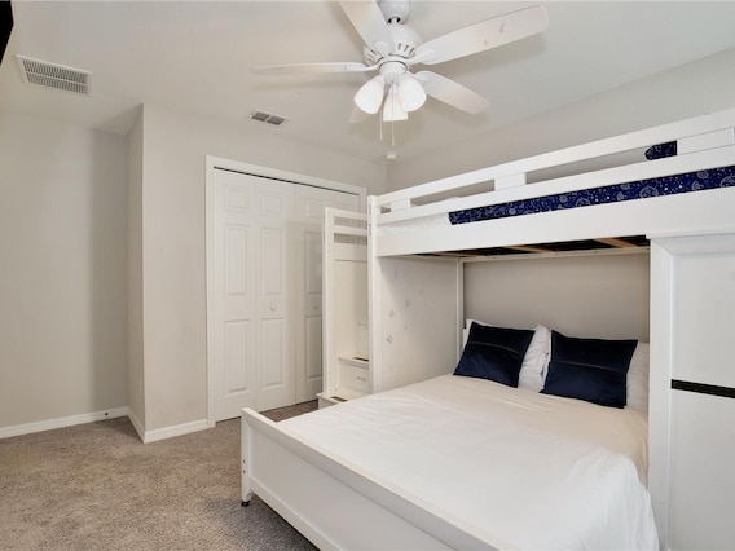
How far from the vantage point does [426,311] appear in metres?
3.19

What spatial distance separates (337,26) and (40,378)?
336 cm

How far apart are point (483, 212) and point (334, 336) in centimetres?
156

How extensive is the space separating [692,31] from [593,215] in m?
1.33

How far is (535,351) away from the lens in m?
2.79

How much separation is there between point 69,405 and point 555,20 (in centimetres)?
430

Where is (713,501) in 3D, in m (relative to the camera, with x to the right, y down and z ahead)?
(1.21, 0.79, 1.42)

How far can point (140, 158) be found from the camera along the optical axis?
3017 mm

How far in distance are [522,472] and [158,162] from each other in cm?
306

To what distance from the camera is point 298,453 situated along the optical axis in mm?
1598

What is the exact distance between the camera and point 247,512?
6.43 feet

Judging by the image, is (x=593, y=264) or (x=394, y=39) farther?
(x=593, y=264)

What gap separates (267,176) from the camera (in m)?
3.59

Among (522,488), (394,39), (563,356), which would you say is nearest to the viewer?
(522,488)

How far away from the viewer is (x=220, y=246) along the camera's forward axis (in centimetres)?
331

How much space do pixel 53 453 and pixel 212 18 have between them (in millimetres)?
2886

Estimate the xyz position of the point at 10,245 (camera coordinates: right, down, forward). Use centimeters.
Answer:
(-272, -23, 301)

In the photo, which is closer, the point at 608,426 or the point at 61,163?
the point at 608,426

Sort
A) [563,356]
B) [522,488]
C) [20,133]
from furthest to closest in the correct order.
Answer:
[20,133] > [563,356] > [522,488]

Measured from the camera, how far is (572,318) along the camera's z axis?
9.71 ft

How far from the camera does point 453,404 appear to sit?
225 centimetres

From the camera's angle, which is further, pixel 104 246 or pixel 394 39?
pixel 104 246

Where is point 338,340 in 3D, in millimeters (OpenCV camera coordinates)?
(-238, 533, 3257)
